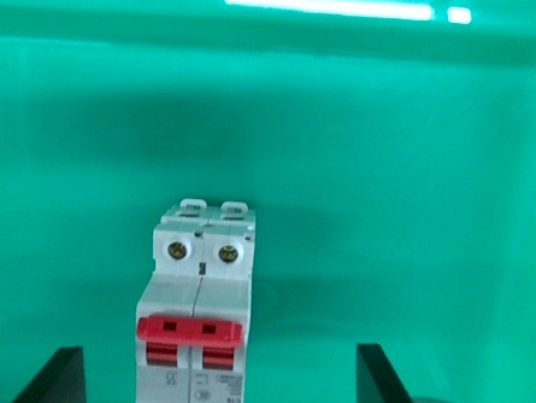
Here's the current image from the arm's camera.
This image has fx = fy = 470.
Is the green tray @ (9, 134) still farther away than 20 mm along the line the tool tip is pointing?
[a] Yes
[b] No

a

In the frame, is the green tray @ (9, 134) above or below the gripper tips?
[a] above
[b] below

a

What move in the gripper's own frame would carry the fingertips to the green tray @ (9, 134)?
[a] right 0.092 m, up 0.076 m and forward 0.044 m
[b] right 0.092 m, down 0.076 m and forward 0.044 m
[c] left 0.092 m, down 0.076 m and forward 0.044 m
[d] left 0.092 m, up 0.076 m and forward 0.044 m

d

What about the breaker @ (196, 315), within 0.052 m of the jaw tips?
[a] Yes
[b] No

a

